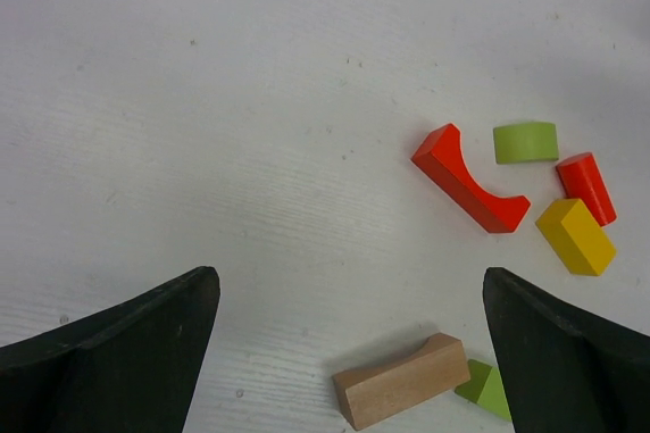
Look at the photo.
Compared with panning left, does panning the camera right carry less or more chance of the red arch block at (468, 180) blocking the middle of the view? More
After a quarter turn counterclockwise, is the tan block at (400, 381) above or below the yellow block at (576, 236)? Below
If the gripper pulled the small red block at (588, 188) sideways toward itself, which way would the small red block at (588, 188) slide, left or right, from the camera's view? Left
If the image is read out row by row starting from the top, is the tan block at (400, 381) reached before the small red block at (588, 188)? No
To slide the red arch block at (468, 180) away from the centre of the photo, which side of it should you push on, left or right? Left
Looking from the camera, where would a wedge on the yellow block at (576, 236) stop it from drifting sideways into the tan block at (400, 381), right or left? Left
